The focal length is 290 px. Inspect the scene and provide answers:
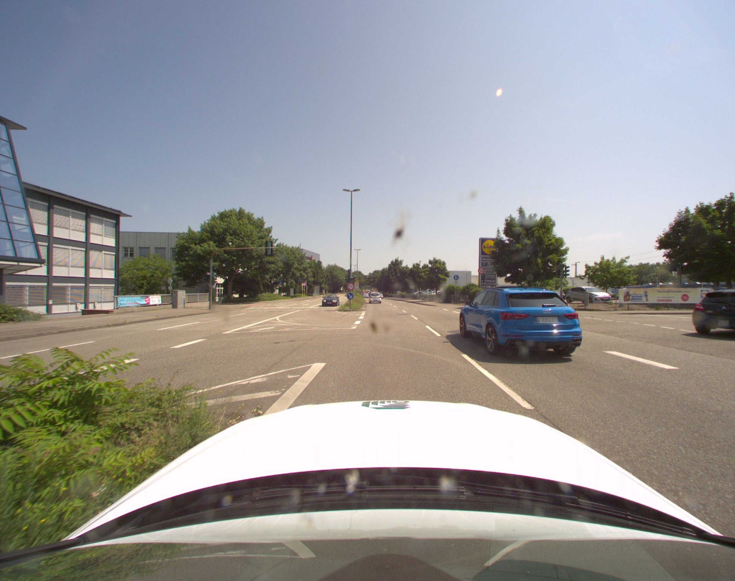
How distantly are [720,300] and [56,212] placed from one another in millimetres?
44745

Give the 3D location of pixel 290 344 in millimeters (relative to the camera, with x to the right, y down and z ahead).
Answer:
(-2222, 1567, 8648)

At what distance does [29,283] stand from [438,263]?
141ft

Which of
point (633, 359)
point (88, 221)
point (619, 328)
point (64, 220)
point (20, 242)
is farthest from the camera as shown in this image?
point (88, 221)

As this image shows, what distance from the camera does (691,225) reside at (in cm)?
2140

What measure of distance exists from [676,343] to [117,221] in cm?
4607

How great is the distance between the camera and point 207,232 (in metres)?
47.2

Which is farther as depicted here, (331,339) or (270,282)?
(270,282)

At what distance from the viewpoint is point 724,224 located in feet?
66.1

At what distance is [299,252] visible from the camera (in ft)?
258

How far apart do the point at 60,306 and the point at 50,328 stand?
69.5 feet

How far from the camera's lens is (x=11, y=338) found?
11085mm

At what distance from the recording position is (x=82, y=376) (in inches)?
101

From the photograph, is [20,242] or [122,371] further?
[20,242]

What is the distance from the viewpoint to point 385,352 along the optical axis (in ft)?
23.8

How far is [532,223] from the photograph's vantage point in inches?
964

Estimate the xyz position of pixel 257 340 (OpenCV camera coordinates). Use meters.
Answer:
(-3.54, 1.59, 9.72)

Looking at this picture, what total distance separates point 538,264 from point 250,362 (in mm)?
25504

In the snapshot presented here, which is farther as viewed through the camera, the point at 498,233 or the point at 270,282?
the point at 270,282

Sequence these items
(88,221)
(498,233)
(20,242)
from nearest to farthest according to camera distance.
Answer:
(20,242)
(498,233)
(88,221)

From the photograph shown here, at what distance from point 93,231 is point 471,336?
39725mm

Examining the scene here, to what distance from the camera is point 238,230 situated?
47064 mm

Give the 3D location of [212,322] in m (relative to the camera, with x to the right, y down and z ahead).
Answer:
(-8.38, 1.69, 16.38)
